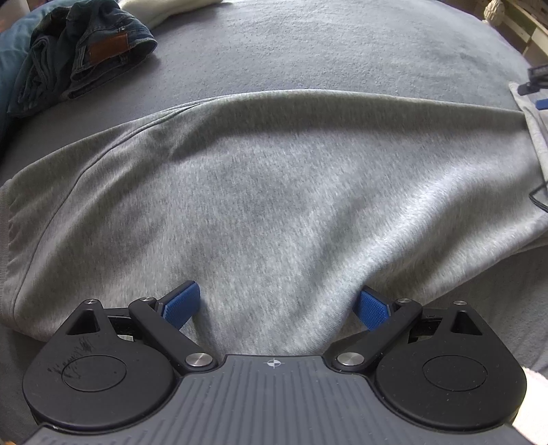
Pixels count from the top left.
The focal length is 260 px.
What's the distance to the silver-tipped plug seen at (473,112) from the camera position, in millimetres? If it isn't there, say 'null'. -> null
